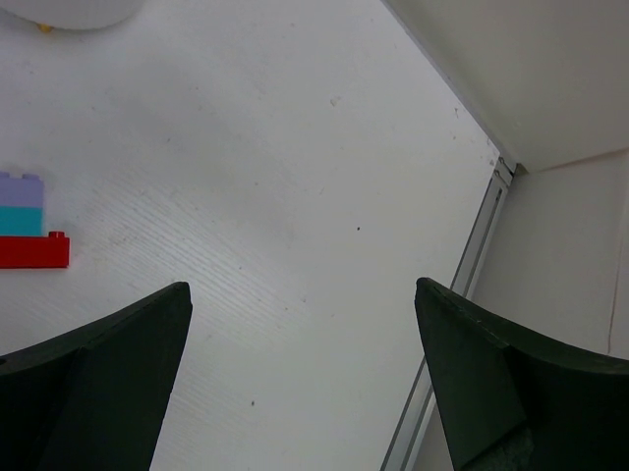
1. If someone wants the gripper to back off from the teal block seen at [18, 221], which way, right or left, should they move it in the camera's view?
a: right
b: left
a
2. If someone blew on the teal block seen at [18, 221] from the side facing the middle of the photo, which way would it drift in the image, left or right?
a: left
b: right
a
